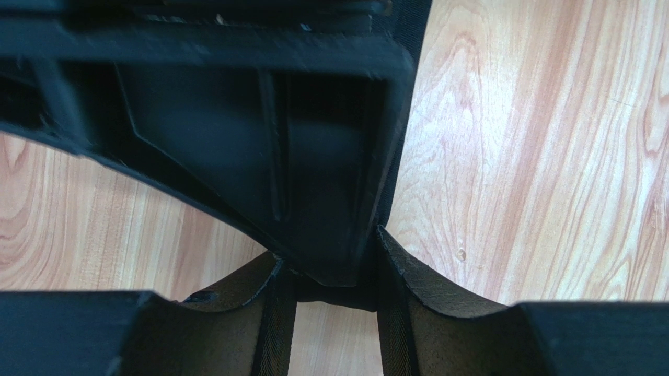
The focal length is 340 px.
Question: I want to know how far the spot at pixel x=515, y=173 is from the spot at pixel x=173, y=162. (Unit: cm) No need to be exact. Write numbers in words.
Answer: fourteen centimetres

Question: What's the camera's distance to the spot at pixel x=560, y=132? (Unit: cm) No need to be exact. Write numbers in words.
Answer: fifteen centimetres

Question: From the camera, how far is the spot at pixel x=515, y=173? (Unit: cm) No need to be exact. Write numbers in words.
Answer: fifteen centimetres

Question: Estimate the camera's range to the spot at pixel x=481, y=222. (Unit: cm) No need to be exact. Write numbers in words.
Answer: fifteen centimetres

Question: Depth estimate for the spot at pixel x=173, y=162, please. (Unit: cm) No need to be exact. Write numbers in words.
Answer: eight centimetres

Question: How far back from the lens is the spot at pixel x=345, y=202? (Unit: cm) No need to be exact. Write numbers in words.
Answer: nine centimetres

Question: What's the spatial distance between the spot at pixel x=481, y=222 and the spot at pixel x=345, y=202? (Unit: cm) No need to be exact. Write numbers in words.
Answer: nine centimetres

